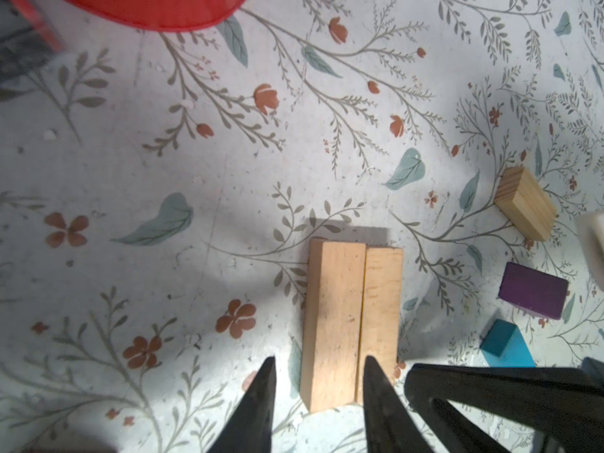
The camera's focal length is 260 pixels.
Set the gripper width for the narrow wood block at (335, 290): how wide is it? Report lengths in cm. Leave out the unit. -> 2.7
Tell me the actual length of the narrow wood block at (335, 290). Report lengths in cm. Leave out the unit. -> 7.4
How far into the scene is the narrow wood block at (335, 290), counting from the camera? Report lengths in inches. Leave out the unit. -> 4.7
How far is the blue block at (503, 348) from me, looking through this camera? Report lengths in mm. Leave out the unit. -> 186
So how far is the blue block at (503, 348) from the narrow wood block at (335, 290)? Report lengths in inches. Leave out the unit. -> 6.1
